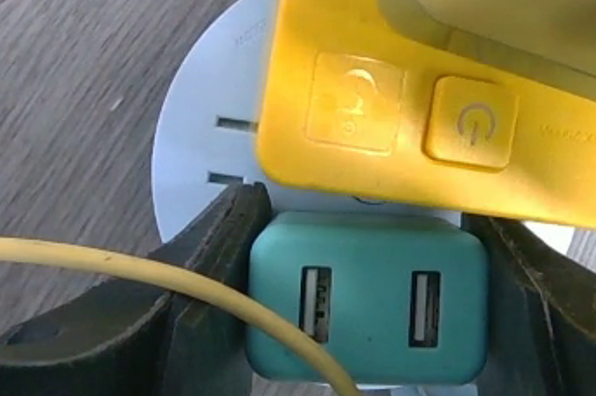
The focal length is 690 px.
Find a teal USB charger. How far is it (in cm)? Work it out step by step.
Location: (386, 289)
Edge pixels: (365, 382), (371, 215)
Size in the image = sqrt((371 - 365)^2 + (382 - 215)^2) = 167 px
Actual size: about 2.7 cm
Depth = focal length * actual size / size in the image = 690 * 2.7 / 167 = 11.2 cm
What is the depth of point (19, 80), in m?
0.17
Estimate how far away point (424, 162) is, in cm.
9.8
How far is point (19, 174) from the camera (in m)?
0.17
